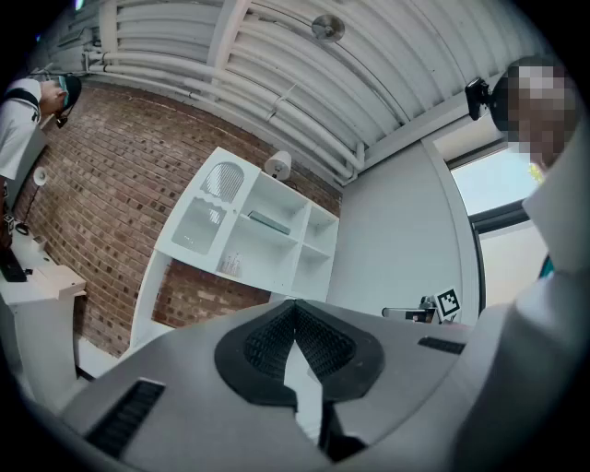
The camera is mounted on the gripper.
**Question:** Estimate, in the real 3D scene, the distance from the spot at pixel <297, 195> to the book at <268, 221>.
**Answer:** 12.4 in

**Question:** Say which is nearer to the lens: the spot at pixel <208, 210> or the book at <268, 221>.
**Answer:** the spot at pixel <208, 210>

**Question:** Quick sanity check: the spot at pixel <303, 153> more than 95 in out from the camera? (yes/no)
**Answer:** no

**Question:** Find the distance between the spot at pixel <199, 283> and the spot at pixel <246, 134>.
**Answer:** 54.6 in

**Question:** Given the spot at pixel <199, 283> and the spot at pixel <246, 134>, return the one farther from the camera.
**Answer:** the spot at pixel <246, 134>

